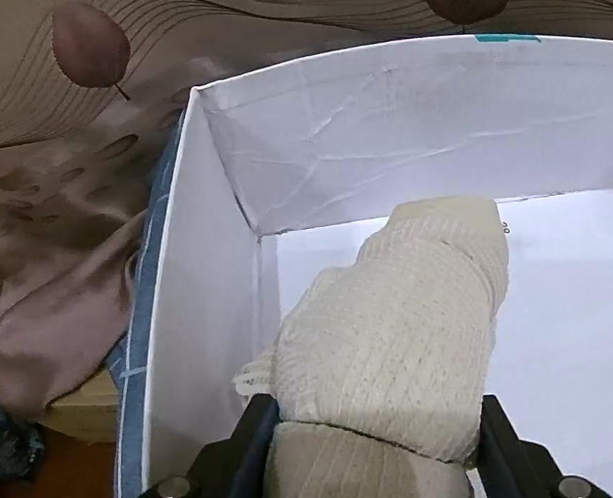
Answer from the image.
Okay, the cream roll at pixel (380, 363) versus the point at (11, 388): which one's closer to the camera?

The cream roll at pixel (380, 363), I think.

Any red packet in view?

no

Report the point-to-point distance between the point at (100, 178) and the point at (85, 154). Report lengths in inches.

Just about 1.5 inches.

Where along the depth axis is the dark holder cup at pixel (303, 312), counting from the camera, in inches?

I can't spot any dark holder cup.

